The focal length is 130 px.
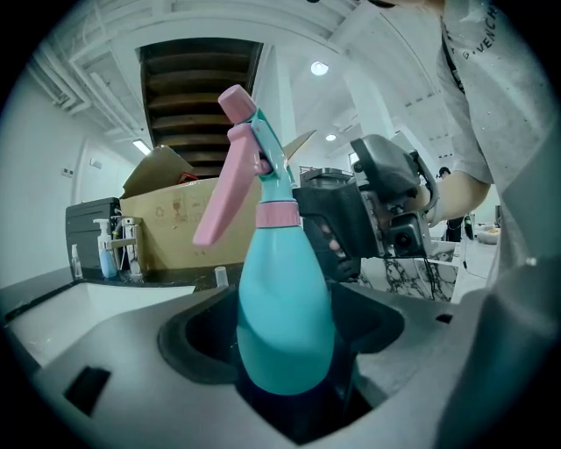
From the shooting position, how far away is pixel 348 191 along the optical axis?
0.440 feet

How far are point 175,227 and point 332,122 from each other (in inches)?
99.84

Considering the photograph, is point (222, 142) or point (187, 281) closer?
point (187, 281)

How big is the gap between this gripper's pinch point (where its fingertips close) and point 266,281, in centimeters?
5.1

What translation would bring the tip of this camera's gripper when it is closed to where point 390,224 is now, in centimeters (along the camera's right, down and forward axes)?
(11.7, -5.1, 2.0)

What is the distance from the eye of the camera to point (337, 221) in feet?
0.433

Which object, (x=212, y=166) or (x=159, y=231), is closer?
(x=159, y=231)

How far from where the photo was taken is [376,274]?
54.3 centimetres

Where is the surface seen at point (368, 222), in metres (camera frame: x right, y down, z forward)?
(0.097, 0.000, 0.135)

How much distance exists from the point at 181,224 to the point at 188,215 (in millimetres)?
33

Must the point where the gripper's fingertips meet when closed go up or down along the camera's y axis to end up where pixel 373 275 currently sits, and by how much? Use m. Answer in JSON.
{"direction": "down", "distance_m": 0.212}

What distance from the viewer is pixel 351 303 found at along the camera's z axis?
2.38 inches

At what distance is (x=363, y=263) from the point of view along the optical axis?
0.623 metres

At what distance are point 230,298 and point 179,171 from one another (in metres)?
0.750

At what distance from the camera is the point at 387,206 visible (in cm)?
13.0

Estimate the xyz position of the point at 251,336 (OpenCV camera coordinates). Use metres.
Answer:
(-0.019, 0.070, 0.065)

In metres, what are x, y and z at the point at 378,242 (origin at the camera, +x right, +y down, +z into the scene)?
(0.113, 0.024, 0.137)

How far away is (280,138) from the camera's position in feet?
2.342

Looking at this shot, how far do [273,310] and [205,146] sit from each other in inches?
83.30

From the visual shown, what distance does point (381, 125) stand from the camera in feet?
2.725

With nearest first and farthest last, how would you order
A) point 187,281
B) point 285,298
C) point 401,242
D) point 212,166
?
point 285,298 < point 401,242 < point 187,281 < point 212,166

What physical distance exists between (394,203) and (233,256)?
416mm

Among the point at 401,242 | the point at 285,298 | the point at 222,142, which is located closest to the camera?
the point at 285,298

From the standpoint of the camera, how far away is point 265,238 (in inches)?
2.87

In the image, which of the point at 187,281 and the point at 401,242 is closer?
the point at 401,242

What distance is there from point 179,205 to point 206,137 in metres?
1.716

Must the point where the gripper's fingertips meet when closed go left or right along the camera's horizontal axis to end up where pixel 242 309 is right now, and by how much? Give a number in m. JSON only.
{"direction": "left", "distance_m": 0.032}
